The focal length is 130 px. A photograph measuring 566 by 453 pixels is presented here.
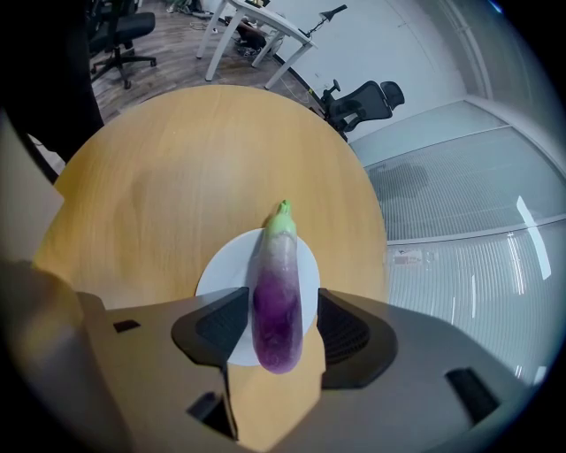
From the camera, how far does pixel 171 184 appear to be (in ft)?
0.32

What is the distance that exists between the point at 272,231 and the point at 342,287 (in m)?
0.23

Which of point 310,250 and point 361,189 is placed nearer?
point 310,250

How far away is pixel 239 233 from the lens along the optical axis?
0.14 meters

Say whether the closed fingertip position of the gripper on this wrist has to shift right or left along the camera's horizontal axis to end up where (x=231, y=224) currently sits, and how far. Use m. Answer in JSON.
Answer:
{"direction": "left", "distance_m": 0.045}

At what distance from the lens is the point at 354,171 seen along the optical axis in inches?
15.15

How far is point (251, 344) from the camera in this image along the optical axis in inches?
4.41

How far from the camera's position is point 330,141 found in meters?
0.31

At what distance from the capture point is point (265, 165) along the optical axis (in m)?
0.17

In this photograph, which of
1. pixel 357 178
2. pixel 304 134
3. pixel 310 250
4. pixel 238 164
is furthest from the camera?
pixel 357 178

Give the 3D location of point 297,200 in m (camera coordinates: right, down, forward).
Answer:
(0.023, -0.037, 0.197)

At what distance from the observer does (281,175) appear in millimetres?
183

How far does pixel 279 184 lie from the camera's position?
0.588 feet

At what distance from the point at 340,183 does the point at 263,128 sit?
213 millimetres

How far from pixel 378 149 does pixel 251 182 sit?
6.849ft

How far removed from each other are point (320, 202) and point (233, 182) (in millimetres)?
156

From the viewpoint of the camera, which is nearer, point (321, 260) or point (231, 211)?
point (231, 211)

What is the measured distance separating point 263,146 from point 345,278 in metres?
0.29

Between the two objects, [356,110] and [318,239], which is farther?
[356,110]

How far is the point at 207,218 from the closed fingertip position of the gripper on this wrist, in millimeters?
88

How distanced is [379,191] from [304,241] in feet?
4.21

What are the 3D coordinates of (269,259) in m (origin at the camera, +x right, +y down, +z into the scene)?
(-0.011, 0.029, 0.110)

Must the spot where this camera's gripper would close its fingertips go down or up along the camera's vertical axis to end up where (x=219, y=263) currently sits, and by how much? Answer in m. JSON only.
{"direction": "up", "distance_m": 0.019}

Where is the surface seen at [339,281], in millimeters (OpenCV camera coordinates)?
(115, 115, 246)

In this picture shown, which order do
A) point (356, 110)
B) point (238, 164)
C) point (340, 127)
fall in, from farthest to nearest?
point (340, 127), point (356, 110), point (238, 164)

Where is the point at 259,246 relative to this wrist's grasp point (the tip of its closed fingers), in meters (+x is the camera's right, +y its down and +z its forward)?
(-0.017, -0.030, 0.030)

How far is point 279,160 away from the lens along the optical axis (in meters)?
0.18
